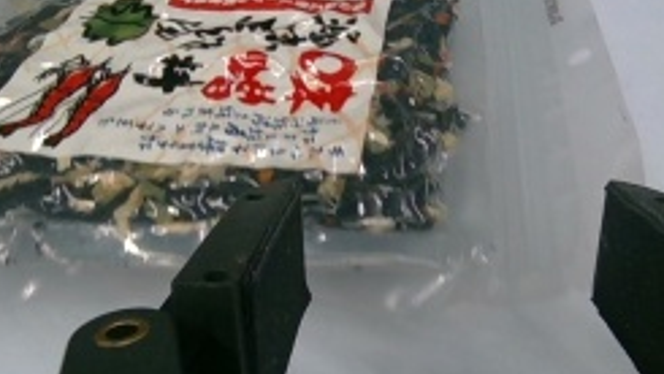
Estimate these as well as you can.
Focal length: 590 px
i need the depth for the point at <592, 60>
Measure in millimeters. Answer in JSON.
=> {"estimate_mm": 221}
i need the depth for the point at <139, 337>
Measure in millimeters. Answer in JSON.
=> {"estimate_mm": 69}
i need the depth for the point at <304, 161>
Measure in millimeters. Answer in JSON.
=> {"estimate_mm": 173}
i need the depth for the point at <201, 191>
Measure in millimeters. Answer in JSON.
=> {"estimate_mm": 168}
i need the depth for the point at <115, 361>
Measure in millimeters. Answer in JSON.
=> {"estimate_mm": 65}
